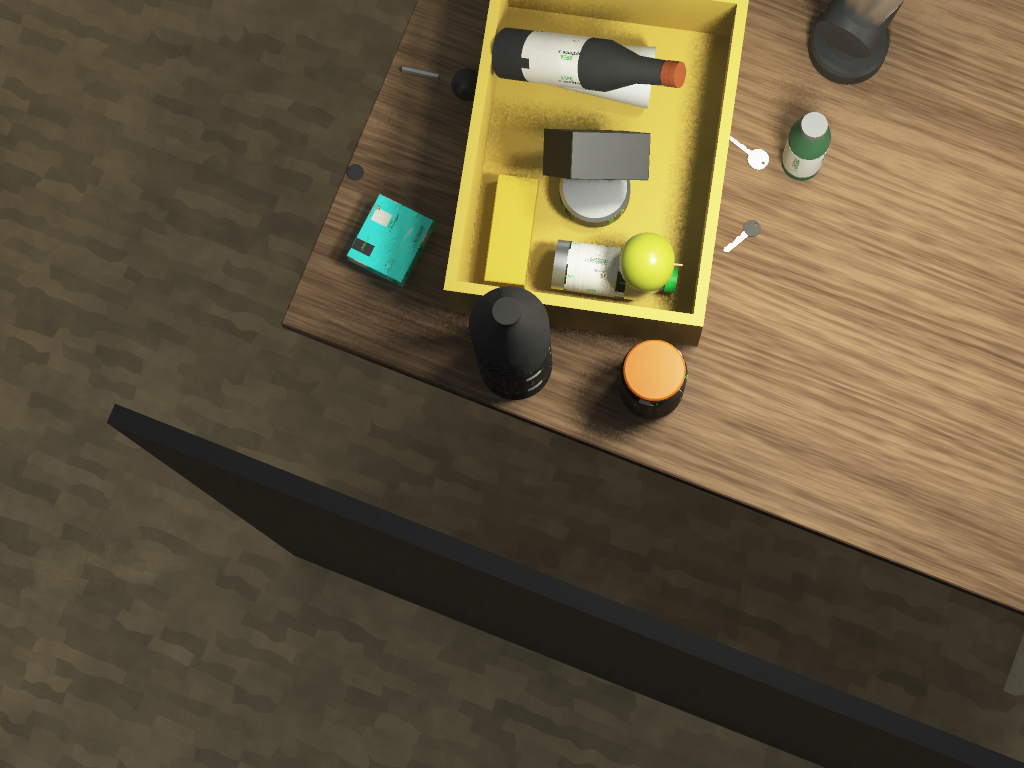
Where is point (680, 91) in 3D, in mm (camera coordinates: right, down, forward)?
(205, -356, 2654)

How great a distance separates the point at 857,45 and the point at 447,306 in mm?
572

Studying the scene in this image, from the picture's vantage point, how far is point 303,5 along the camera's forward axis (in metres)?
3.585

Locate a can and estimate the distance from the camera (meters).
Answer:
[594, 200], 2.598 meters

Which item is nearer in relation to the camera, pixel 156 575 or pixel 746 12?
pixel 746 12

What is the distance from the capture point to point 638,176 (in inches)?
99.26

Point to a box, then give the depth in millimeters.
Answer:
(596, 154), 2497 millimeters

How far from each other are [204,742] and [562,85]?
1356 millimetres

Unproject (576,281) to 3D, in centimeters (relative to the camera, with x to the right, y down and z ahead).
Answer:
(7.6, -12.1, 256.7)

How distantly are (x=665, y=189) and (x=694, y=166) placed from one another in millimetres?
45

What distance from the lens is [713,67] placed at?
2658mm

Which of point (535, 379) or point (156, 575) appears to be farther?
point (156, 575)

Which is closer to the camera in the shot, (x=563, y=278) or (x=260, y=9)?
(x=563, y=278)

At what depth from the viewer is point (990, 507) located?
255.9 cm

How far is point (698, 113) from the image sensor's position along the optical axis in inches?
104.28

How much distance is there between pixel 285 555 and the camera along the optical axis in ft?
11.255

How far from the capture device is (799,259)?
2.617m

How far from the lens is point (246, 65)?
140.56 inches

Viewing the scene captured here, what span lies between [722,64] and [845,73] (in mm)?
150
